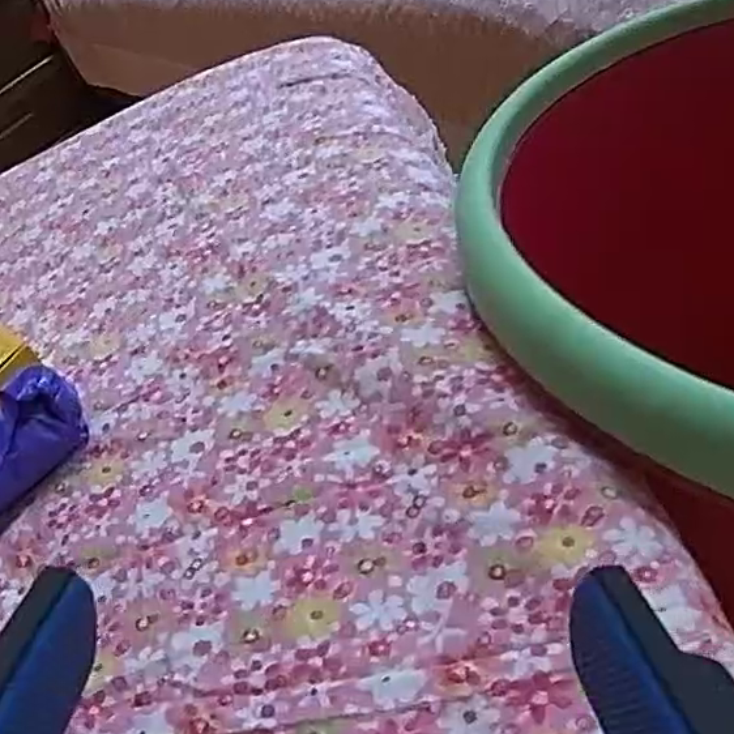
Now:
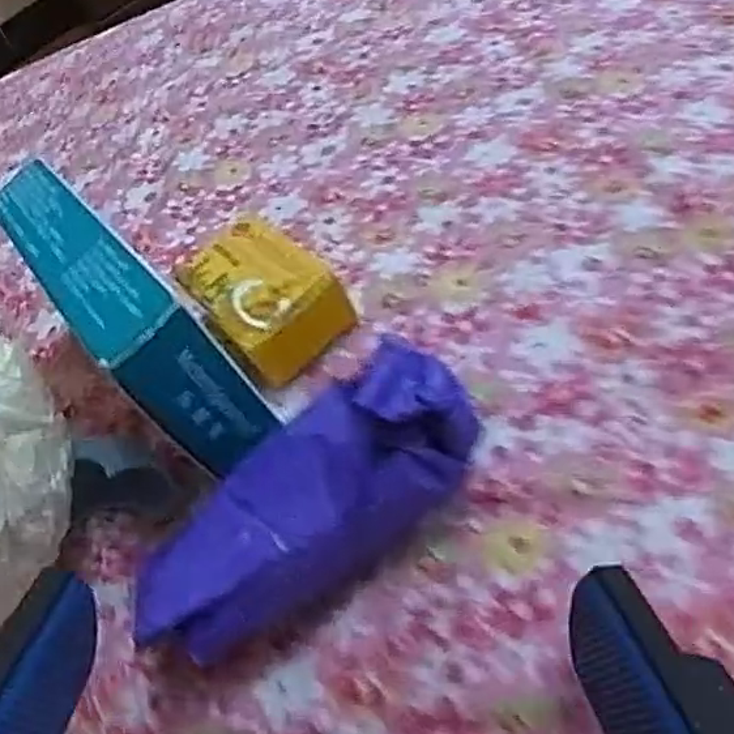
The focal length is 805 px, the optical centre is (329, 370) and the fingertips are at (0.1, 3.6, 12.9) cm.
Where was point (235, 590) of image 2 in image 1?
out of view
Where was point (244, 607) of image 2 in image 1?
out of view
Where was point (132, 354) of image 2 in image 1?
out of view
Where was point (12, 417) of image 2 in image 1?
out of view
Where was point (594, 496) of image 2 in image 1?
[149, 439]
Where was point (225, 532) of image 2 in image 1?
out of view
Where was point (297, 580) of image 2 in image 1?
out of view
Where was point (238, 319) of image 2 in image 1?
out of view
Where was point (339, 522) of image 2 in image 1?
[2, 462]
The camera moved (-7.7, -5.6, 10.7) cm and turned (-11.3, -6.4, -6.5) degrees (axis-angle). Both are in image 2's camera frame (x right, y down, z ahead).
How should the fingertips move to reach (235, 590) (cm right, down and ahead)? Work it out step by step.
In image 1: out of view, so can't triangulate
Depth ≈ 13.7 cm
Right of the camera ≈ -1.7 cm
Down from the camera ≈ 3.9 cm
From the fingertips = (right, down, depth) - fingertips = (-1.7, 3.9, 13.7) - (0.1, 3.6, 12.9) = (-1.8, 0.3, 0.8) cm
Between the fingers? maybe
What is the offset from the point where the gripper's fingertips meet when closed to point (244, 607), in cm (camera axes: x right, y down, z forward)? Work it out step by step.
In image 1: out of view, so can't triangulate
Depth ≈ 13.8 cm
Right of the camera = (x - centre x) · depth / focal length = (244 - 329) · 13.8 / 805 = -1.5 cm
Down from the camera = (y - centre y) · depth / focal length = (607 - 370) · 13.8 / 805 = 4.1 cm
From the fingertips = (right, down, depth) - fingertips = (-1.5, 4.1, 13.8) - (0.1, 3.6, 12.9) = (-1.6, 0.5, 0.9) cm
Between the fingers? maybe
